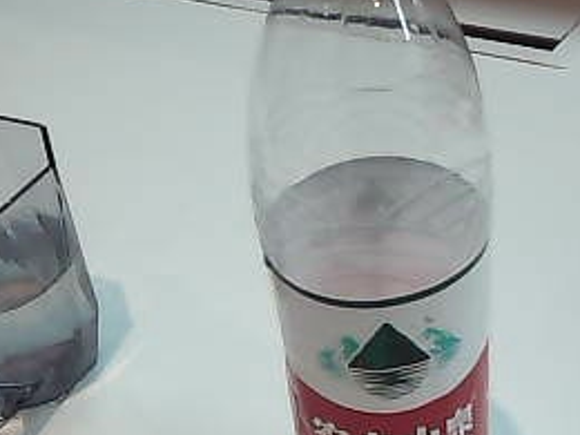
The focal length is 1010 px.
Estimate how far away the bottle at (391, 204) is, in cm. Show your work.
Physical size ~ 5.8 cm
Opposite edges: (256, 213), (492, 199)
Apparent size = sqrt((492 - 256)**2 + (213 - 199)**2) = 236 px
Depth = focal length * physical size / apparent size = 1010 * 5.8 / 236 = 24.8 cm
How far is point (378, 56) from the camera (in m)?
0.22
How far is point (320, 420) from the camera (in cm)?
29.5
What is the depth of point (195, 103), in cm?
61.4
